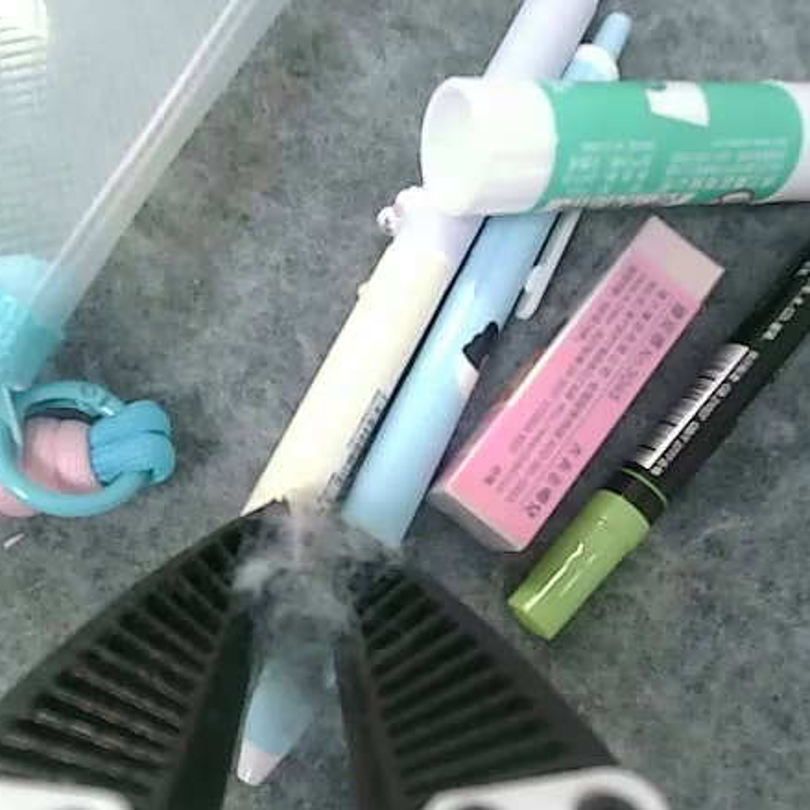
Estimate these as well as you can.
how wide would u say the pink eraser at pixel 576,384 is -> The estimated width of the pink eraser at pixel 576,384 is 0.016 meters.
Range to the green marker at pixel 720,399? -> The camera sees the green marker at pixel 720,399 at a depth of 0.143 meters.
Find the distance between the glue stick at pixel 655,141 and the camera. -> The camera is separated from the glue stick at pixel 655,141 by 0.128 meters.
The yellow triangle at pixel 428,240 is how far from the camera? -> I can't find the yellow triangle in this picture.
Find a light blue pen. Give the pixel, then the depth in metres. -> 417,447, 0.136 meters
